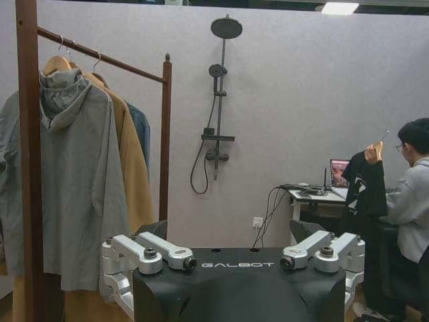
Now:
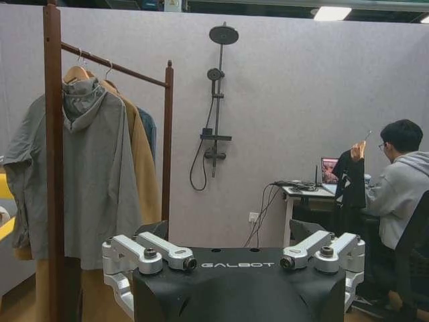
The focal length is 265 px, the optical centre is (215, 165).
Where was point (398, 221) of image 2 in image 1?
[419, 231]
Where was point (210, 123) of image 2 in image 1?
[211, 122]
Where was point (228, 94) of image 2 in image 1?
[231, 92]
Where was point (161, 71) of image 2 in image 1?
[159, 67]
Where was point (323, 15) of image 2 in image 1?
[330, 9]
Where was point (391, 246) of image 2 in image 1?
[412, 258]
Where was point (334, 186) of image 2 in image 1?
[345, 190]
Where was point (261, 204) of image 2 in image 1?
[266, 209]
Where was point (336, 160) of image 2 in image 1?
[346, 162]
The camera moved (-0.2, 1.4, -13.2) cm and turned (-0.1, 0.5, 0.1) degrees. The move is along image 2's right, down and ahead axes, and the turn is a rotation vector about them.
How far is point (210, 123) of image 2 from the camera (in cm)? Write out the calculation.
Match in image 1: (211, 122)
Lens distortion: small
Corrected for the turn = (211, 122) rotated by (0.1, -0.5, -0.1) degrees = (209, 122)
Shift in x = 209 − 210 = -1 px, too small to triangulate
Depth ≈ 238.4 cm
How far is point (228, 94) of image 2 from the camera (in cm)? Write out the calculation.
Match in image 1: (231, 92)
Lens distortion: small
Corrected for the turn = (231, 92) rotated by (0.1, -0.5, -0.1) degrees = (229, 92)
Shift in y = 92 − 94 = -2 px, too small to triangulate
Depth ≈ 235.5 cm
